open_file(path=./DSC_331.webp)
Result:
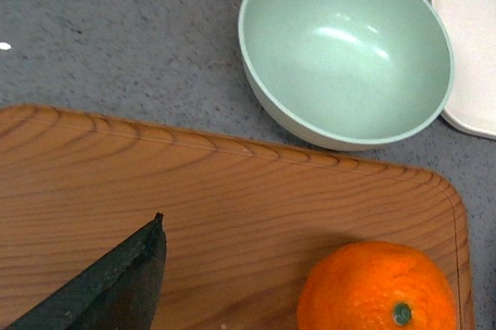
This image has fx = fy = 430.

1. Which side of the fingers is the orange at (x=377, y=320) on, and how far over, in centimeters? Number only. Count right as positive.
2.1
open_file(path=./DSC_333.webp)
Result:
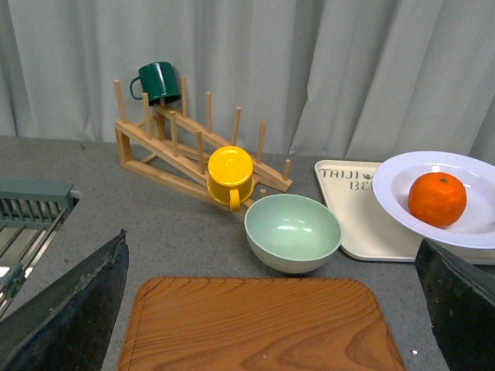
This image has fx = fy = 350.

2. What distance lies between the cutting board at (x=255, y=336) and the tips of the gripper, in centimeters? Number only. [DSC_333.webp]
32.5
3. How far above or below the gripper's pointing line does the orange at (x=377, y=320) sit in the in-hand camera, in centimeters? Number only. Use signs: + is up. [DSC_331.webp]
-8.1
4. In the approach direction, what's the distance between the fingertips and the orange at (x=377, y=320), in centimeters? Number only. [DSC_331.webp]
4.3
